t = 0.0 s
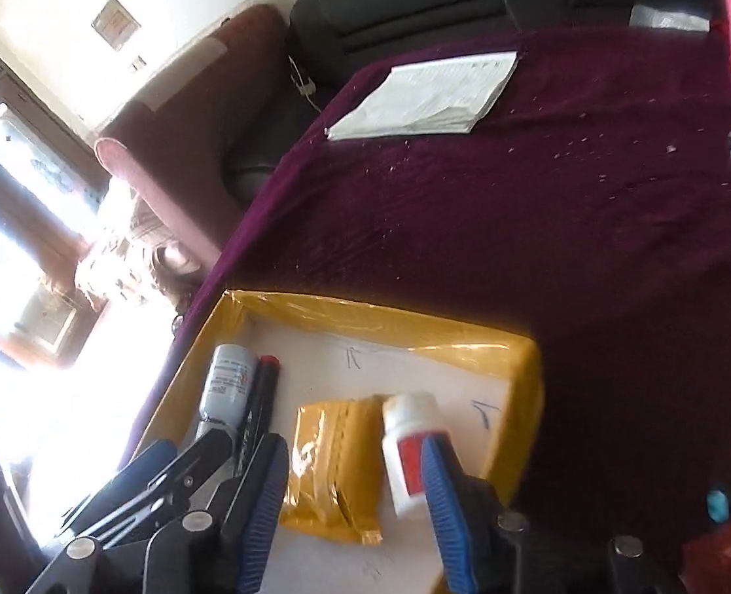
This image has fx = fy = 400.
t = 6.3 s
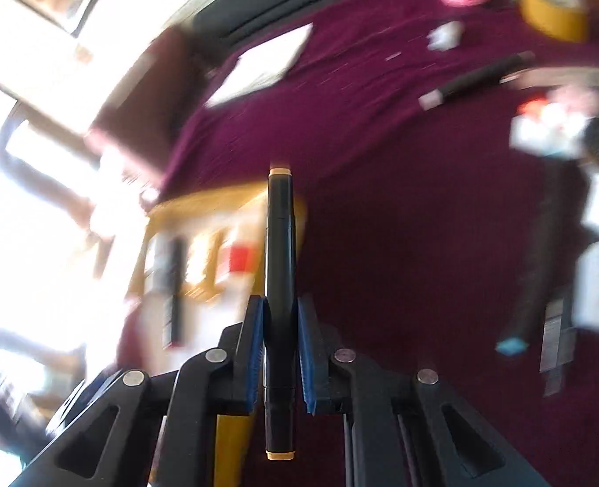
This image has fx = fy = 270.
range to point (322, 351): 8 centimeters
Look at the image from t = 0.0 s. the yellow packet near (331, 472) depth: 17 centimeters
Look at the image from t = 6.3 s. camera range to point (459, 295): 15 centimeters
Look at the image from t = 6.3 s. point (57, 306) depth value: 202 centimeters
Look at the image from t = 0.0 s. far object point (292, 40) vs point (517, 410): point (292, 40)
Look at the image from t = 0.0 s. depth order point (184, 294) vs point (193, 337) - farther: point (184, 294)
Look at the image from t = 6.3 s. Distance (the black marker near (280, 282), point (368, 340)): 9 centimeters
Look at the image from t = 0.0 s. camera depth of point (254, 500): 9 centimeters
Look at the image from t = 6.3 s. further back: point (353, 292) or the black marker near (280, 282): point (353, 292)
